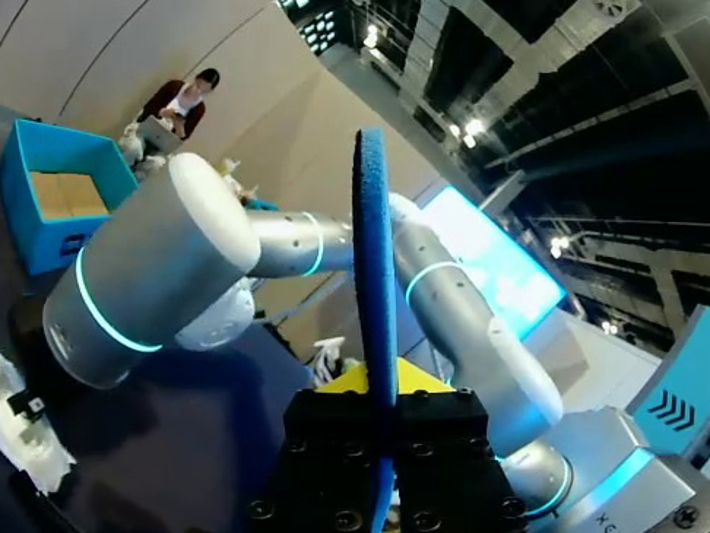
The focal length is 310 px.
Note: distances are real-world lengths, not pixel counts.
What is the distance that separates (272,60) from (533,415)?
2.708 metres

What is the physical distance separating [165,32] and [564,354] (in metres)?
3.921

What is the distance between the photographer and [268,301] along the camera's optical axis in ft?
7.703

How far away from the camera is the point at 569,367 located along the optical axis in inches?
83.42

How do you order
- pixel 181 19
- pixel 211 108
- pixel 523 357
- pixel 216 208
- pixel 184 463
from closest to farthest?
pixel 216 208, pixel 523 357, pixel 184 463, pixel 181 19, pixel 211 108

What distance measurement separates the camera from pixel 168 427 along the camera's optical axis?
1.467 feet

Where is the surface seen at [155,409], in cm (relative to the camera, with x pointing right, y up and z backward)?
(-38.4, -27.6, -45.1)

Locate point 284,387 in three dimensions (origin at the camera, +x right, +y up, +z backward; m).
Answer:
(-0.220, -0.368, -0.874)

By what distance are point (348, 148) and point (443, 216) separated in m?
0.958

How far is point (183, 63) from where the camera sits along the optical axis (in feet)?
5.436

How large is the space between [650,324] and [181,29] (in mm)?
8847

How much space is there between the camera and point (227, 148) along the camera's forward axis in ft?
7.952

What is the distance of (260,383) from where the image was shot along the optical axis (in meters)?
0.796

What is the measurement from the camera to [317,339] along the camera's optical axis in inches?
88.76

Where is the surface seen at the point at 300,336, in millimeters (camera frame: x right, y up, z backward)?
(-424, -537, -2304)

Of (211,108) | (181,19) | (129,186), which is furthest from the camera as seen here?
(211,108)

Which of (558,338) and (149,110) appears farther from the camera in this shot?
(558,338)

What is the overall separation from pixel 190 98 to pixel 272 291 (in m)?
1.566

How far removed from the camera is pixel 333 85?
2285 mm

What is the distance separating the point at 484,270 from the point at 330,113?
5.620 feet

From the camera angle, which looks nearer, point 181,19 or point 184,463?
point 184,463

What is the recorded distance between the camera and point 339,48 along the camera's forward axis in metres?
6.419

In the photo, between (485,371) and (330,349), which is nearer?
(485,371)
